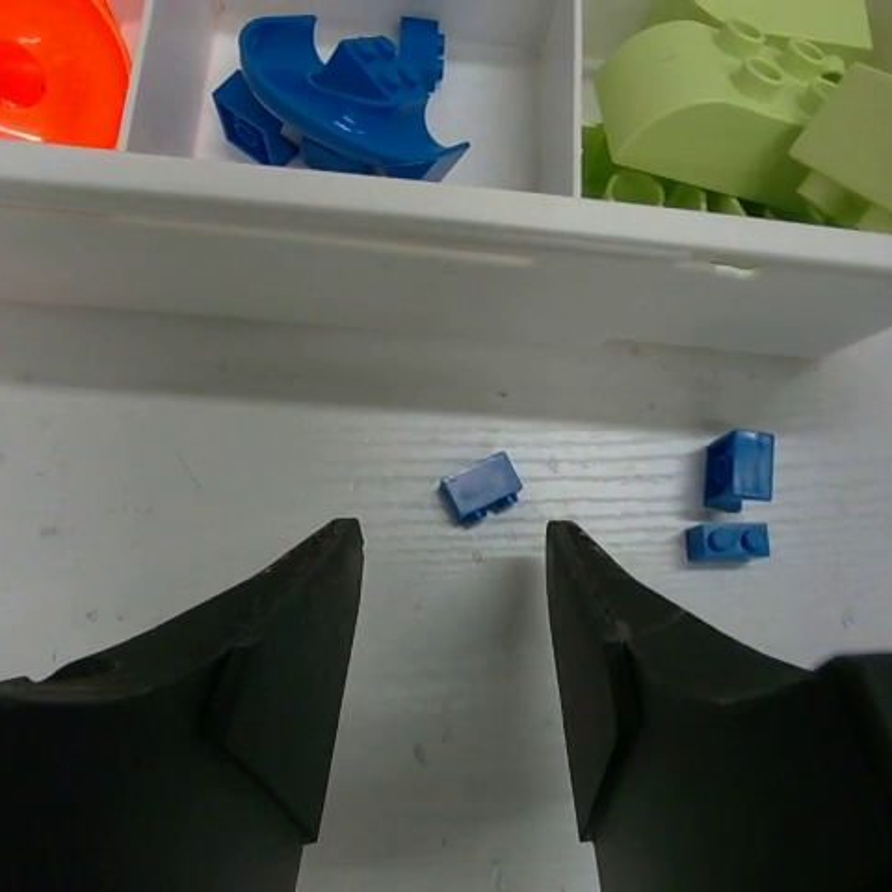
Q1. If a grasp were aimed at the exact centre of this view, on which side of the orange disc would the gripper close, left or right?
A1. Right

Q2. Relative to the orange disc, is steering to the left a move away from or toward it?
A2. Toward

